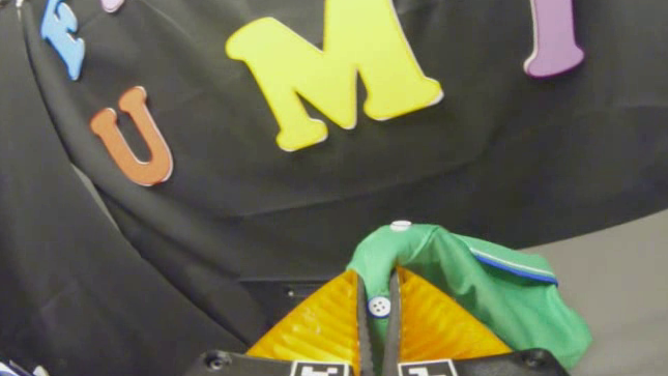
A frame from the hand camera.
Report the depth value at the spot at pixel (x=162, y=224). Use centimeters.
96 cm
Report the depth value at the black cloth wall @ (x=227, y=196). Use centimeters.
83 cm
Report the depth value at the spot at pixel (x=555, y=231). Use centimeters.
70 cm
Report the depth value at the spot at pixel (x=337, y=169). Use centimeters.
71 cm
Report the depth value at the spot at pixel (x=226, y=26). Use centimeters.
55 cm
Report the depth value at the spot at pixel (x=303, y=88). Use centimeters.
61 cm
